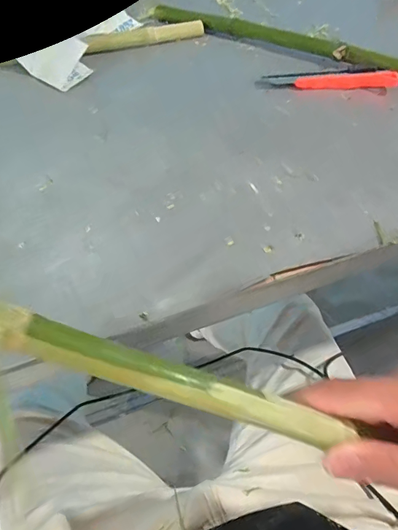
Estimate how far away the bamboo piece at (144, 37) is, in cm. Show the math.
Edge pixels: (87, 46), (203, 27)
Actual size ≈ 16.1 cm
Size in the image = √((203 − 87)² + (46 − 27)²) = 118 px
Focal length ≈ 420 px
Depth = focal length × actual size / size in the image = 420 × 16.1 / 118 = 57.3 cm
